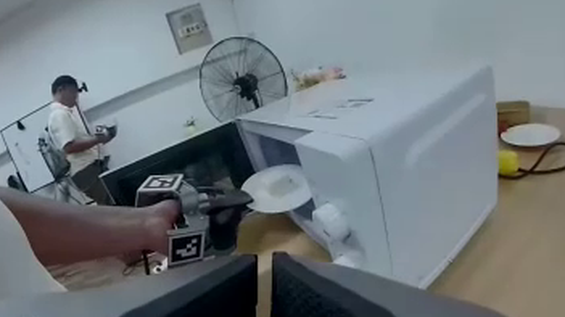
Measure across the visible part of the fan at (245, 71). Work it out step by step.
Actual size ≈ 63.9 cm
Endpoints: (201, 91), (276, 58)
Apparent size = √((276 - 201)² + (91 - 58)²) = 82 px
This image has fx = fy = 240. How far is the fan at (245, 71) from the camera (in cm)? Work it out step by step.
Distance = focal length · actual size / apparent size = 240 · 63.9 / 82 = 187.0 cm
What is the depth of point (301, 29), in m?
1.791
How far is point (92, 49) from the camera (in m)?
2.444
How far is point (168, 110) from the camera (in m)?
2.793
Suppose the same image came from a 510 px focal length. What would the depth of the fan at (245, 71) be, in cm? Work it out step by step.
Distance = focal length · actual size / apparent size = 510 · 63.9 / 82 = 397.4 cm
